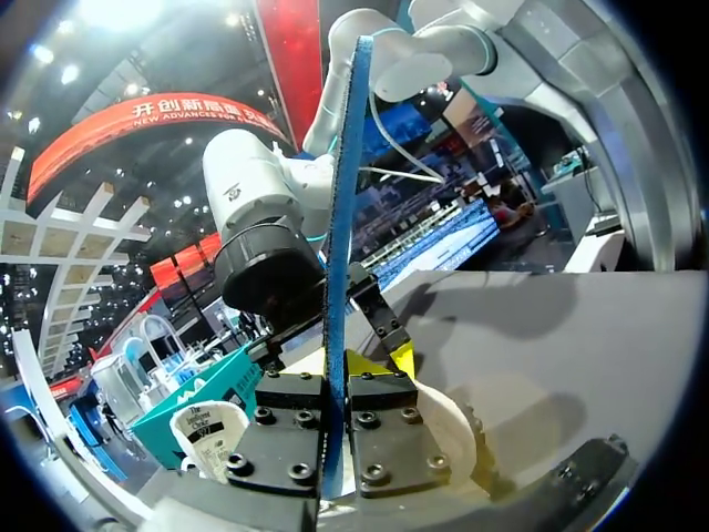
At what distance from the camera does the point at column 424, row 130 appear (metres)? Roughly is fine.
roughly 2.3 m

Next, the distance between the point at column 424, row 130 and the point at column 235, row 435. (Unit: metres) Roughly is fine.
roughly 2.9 m

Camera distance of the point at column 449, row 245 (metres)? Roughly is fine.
roughly 2.4 m

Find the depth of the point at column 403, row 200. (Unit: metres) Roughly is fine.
roughly 2.4 m

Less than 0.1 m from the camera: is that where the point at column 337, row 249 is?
yes

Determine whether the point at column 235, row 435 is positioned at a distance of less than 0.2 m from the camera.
yes

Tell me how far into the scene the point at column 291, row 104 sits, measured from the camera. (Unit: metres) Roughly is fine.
roughly 4.2 m

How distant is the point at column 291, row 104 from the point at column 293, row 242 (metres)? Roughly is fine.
roughly 5.5 m

